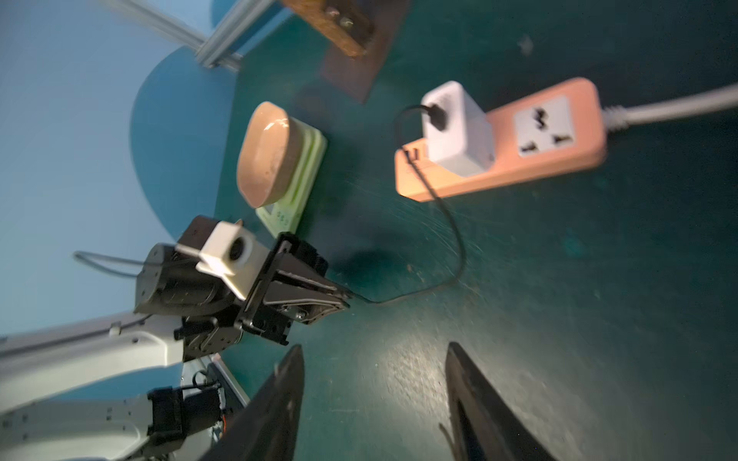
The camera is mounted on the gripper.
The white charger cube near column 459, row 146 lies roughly 14 cm from the fingertips.
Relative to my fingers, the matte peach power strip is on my right.
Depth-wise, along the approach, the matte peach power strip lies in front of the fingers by 12 cm.
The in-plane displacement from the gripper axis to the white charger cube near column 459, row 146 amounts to 6 cm to the right and 5 cm up.
